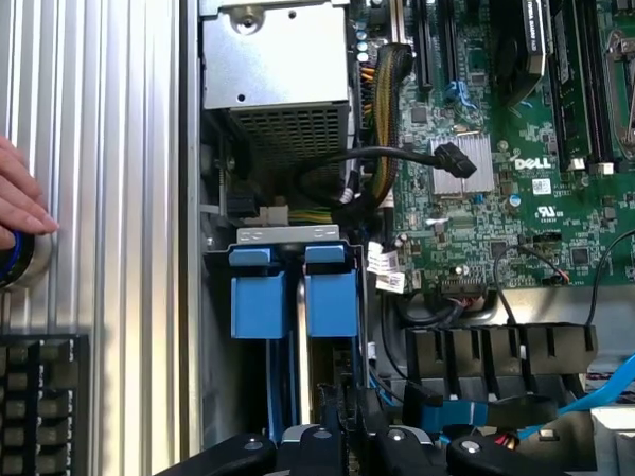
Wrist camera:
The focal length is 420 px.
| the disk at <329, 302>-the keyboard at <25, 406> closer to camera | The disk |
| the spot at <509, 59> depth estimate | 28.1 cm |
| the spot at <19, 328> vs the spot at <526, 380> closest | The spot at <526, 380> |
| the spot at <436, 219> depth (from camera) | 31.6 cm |
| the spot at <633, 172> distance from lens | 31.3 cm |
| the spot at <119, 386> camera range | 33.7 cm |
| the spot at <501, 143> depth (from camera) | 32.0 cm |
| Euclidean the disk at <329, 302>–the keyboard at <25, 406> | 27.1 cm |
